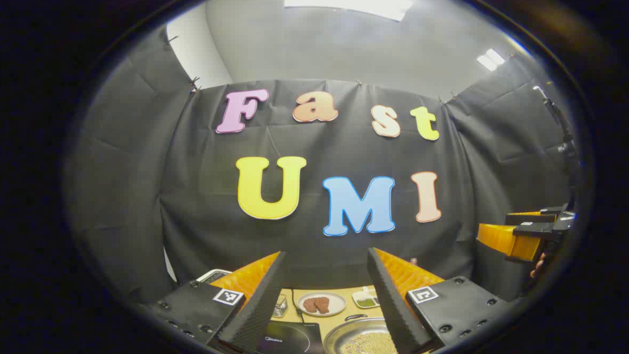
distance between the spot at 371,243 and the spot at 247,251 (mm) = 601
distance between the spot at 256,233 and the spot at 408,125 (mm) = 1176
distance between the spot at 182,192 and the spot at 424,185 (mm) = 1351
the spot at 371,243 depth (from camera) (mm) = 739
